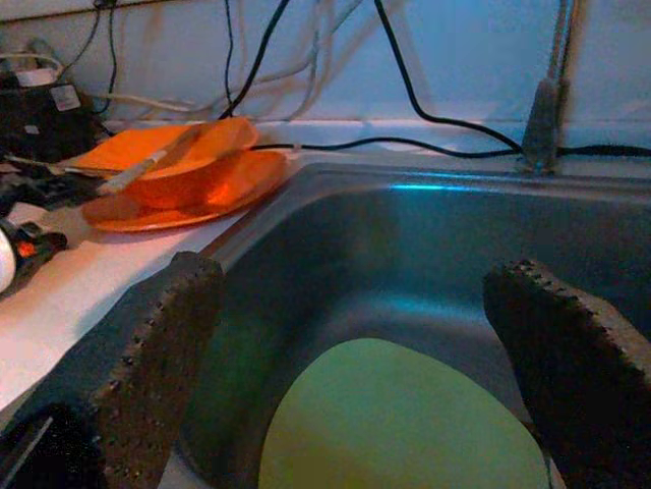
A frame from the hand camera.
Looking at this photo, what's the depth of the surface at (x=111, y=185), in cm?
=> 32.4
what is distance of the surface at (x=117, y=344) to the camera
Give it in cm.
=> 6.1
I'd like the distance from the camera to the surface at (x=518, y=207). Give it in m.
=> 0.391
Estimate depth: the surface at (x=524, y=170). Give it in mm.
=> 412
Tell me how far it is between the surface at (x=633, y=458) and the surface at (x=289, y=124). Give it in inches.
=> 20.8
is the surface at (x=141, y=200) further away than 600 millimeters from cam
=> no
